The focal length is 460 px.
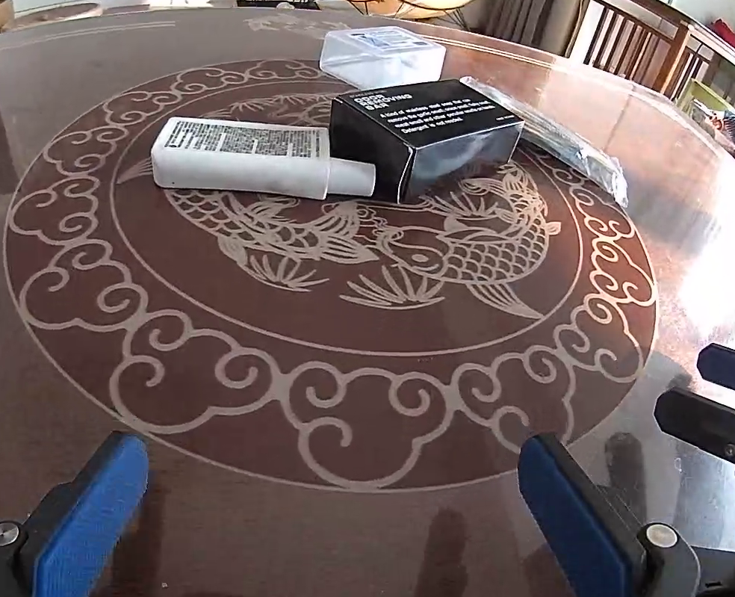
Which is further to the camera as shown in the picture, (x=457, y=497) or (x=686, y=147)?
(x=686, y=147)

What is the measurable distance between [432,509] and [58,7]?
3.069 m

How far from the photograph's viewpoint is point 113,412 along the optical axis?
125mm

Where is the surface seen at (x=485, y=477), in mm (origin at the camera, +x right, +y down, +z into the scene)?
(39, 58, 138)

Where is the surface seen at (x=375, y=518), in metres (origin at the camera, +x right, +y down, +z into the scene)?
(0.003, 0.064, 0.123)

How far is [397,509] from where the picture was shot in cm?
12.6

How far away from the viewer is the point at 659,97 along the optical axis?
62.2cm

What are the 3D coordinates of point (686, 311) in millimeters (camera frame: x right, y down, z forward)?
(190, 7, 225)

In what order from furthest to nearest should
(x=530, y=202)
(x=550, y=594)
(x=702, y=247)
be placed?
(x=702, y=247) → (x=530, y=202) → (x=550, y=594)

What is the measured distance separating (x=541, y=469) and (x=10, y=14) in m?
3.132

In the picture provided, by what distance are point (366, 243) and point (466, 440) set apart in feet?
0.311

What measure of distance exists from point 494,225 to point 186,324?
159 mm

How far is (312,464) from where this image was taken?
0.427ft

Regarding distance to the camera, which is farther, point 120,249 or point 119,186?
point 119,186

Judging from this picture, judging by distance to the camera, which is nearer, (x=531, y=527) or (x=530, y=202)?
(x=531, y=527)

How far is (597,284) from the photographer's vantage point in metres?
0.219

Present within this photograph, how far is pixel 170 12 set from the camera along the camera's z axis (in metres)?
0.408

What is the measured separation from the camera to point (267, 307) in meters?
0.165

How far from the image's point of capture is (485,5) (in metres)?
2.334

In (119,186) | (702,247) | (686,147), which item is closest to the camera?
(119,186)

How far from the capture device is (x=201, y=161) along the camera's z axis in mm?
194

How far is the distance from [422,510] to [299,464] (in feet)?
0.131

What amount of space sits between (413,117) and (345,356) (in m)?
0.130
